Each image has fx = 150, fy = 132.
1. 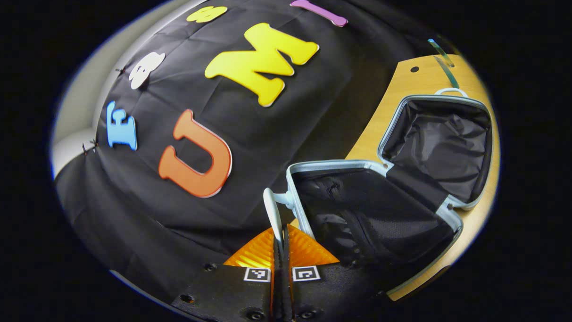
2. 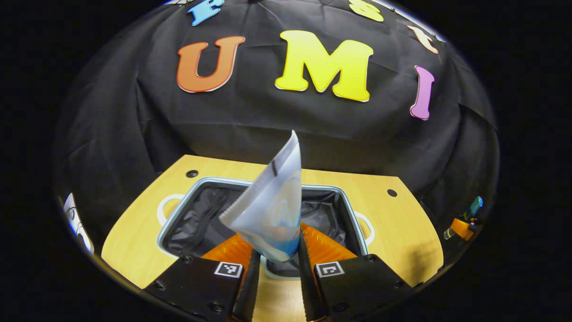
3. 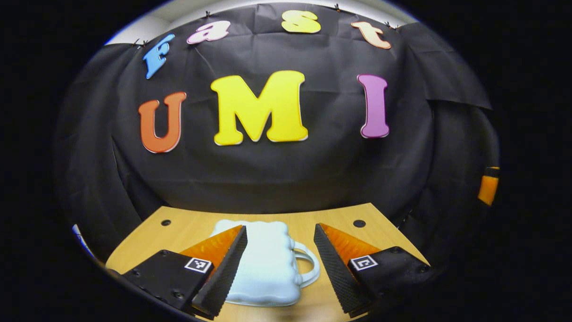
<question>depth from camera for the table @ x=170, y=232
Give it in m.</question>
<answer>0.386 meters</answer>
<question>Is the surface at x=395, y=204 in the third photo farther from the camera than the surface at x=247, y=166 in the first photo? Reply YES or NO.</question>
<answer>YES</answer>
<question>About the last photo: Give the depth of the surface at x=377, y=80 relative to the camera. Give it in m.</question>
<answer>0.451 meters</answer>
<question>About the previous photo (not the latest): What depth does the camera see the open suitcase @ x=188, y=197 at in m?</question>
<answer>0.307 meters</answer>
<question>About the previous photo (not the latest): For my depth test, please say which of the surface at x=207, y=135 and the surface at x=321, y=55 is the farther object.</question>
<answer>The surface at x=207, y=135</answer>
